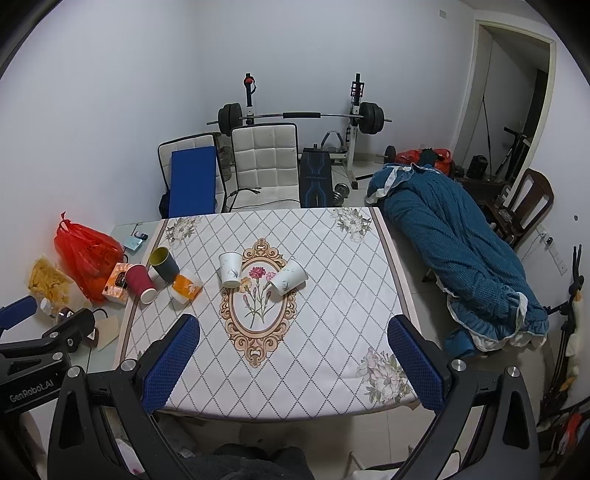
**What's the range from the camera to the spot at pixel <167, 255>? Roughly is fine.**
58 centimetres

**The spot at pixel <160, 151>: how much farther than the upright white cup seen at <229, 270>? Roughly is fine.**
55 centimetres

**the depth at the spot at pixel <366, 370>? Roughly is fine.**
47 centimetres

